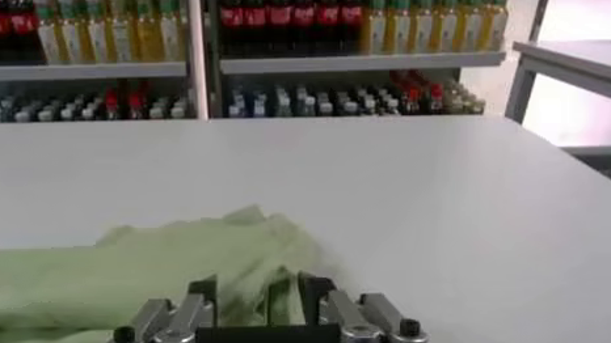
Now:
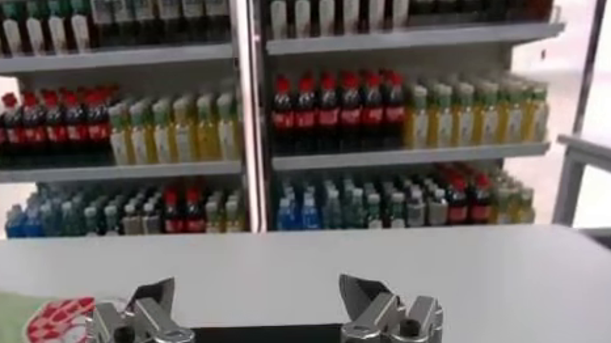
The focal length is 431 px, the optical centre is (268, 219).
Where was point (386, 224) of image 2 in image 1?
hidden
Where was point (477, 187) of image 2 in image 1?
[431, 98]
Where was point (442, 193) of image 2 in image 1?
[395, 103]
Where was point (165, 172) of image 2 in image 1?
[103, 73]
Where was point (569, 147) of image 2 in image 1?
[523, 54]
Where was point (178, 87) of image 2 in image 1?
out of view
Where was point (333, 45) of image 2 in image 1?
out of view
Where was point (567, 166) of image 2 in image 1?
[519, 76]
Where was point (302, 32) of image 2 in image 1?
out of view
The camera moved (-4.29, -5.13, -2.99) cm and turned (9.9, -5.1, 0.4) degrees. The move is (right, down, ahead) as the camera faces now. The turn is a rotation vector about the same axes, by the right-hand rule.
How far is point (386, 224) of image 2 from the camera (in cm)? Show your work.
In image 1: hidden, so can't triangulate
Depth ≈ 146.3 cm
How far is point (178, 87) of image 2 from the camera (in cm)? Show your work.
In image 1: out of view, so can't triangulate
Depth ≈ 164.5 cm
